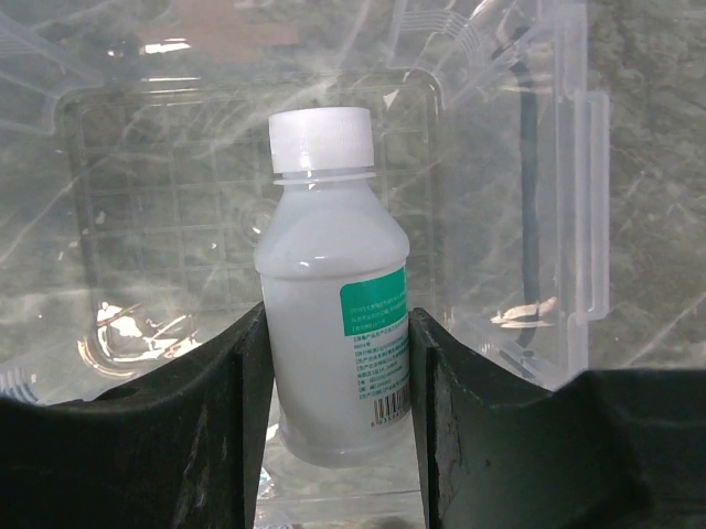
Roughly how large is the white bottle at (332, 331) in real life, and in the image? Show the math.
Actual size ≈ 9.9 cm
Edge pixels: (332, 108), (332, 466)
Apparent size = 466 − 108 = 358 px
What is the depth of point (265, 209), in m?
0.230
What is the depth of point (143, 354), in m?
0.237
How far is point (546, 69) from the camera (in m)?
0.227
